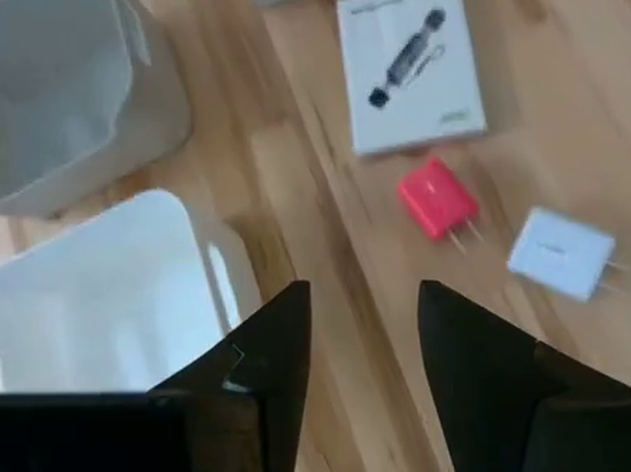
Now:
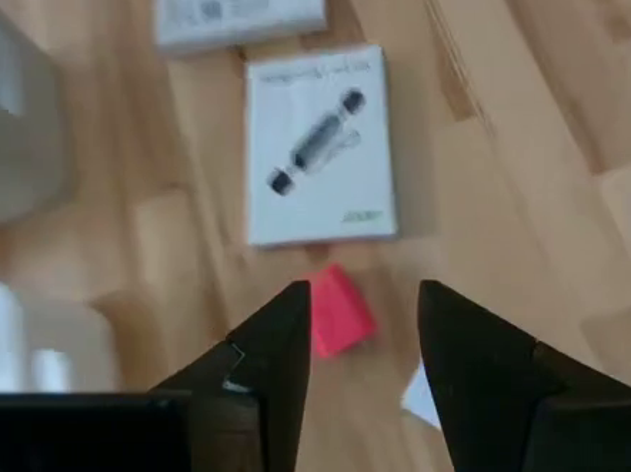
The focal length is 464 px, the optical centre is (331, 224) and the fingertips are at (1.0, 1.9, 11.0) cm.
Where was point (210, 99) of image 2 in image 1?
[304, 36]
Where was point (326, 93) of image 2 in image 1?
[410, 15]
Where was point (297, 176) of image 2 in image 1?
[392, 90]
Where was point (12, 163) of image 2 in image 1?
[155, 107]
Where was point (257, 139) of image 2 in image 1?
[352, 63]
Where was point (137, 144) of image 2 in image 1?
[245, 84]
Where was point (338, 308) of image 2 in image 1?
[444, 192]
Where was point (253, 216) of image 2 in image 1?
[356, 128]
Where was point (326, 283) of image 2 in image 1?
[428, 174]
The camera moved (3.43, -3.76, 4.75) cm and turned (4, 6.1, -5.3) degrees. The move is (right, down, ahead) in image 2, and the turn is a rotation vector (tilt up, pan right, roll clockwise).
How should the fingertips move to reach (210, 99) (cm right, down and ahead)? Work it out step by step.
Match in image 1: (304, 36)
Lens distortion: small
Corrected for the turn = (304, 36) rotated by (-4, -6.1, 5.3) degrees = (271, 67)
Shift in x = 271 - 210 = 61 px
Pixels from centre = 271 - 331 = -60 px
Depth = (focal length * move right - pixels from centre * move ahead) / shift = (464 * 3.43 - (-60) * 4.75) / 61 = (1591.52 - (-285)) / 61 = 1876.52 / 61 = 30.8 cm
Right of the camera = (x - centre x) * depth / focal length = (210 - 331) * 30.8 / 464 = -8.0 cm
Down from the camera = (y - centre y) * depth / focal length = (99 - 224) * 30.8 / 464 = -8.3 cm
From the fingertips = (right, down, depth) - fingertips = (-8.0, -8.3, 30.8) - (1.0, 1.9, 11.0) = (-9.0, -10.2, 19.8) cm
Between the fingers? no
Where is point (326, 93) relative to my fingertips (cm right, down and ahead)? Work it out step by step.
Match in image 1: (410, 15)
Lens distortion: small
Corrected for the turn = (410, 15) rotated by (-4, -6.1, 5.3) degrees = (375, 61)
Shift in x = 375 - 326 = 49 px
Pixels from centre = 375 - 331 = 44 px
Depth = (focal length * move right - pixels from centre * move ahead) / shift = (464 * 3.43 - 44 * 4.75) / 49 = (1591.52 - 209) / 49 = 1382.52 / 49 = 28.2 cm
Right of the camera = (x - centre x) * depth / focal length = (326 - 331) * 28.2 / 464 = -0.3 cm
Down from the camera = (y - centre y) * depth / focal length = (93 - 224) * 28.2 / 464 = -8.0 cm
From the fingertips = (right, down, depth) - fingertips = (-0.3, -8.0, 28.2) - (1.0, 1.9, 11.0) = (-1.3, -9.9, 17.2) cm
Between the fingers? no
